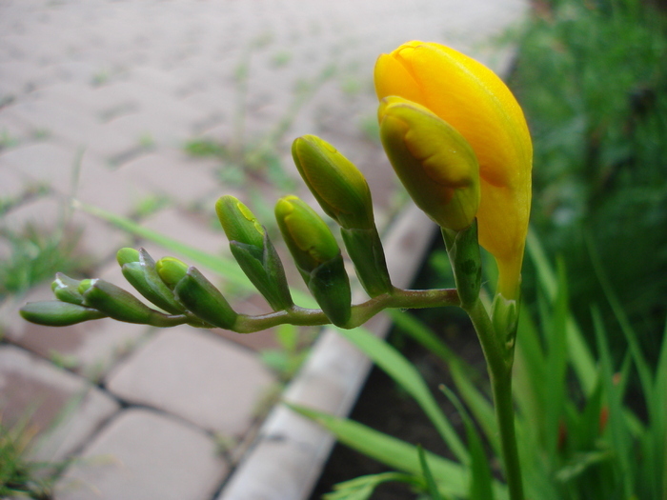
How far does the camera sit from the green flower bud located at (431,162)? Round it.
11 centimeters
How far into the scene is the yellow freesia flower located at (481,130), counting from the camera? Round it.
12 centimeters
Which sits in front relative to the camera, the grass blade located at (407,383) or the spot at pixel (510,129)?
the spot at pixel (510,129)
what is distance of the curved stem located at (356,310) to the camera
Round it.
12 centimeters
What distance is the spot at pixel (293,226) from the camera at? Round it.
11 centimeters
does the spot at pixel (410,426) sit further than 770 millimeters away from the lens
no
